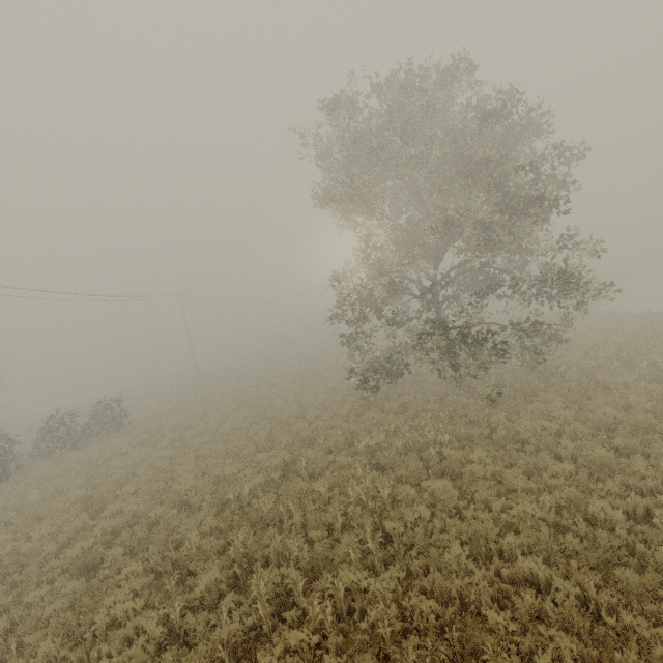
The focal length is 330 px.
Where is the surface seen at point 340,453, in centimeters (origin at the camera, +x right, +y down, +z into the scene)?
(32, 449, 1222)

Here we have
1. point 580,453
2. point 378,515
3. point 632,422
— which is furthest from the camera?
point 632,422

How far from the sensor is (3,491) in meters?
15.6

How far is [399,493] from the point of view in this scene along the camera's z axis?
8.44 m

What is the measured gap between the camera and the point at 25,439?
2836cm

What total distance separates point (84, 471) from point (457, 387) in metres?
18.7

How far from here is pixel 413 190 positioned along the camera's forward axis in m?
15.9

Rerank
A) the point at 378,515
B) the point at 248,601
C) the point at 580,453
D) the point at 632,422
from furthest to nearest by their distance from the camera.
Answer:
the point at 632,422, the point at 580,453, the point at 378,515, the point at 248,601

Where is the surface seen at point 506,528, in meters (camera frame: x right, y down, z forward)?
(3.80, 4.29, 7.21)

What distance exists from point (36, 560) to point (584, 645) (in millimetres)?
12914

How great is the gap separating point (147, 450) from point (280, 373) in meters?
17.0

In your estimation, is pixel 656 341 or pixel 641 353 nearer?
pixel 641 353

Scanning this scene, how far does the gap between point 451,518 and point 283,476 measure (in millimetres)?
5965

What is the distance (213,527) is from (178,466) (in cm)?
622

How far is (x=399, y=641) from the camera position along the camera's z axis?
535 cm

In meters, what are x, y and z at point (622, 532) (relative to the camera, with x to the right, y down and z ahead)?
(5.33, 3.70, 6.09)

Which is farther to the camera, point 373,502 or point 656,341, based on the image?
point 656,341

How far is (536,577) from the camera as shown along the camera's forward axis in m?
5.75

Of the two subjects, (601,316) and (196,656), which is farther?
(601,316)

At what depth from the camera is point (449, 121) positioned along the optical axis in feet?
43.1

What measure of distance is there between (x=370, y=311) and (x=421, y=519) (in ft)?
32.1

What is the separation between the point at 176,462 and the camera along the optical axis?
15.1 meters

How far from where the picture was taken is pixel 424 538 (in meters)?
7.05
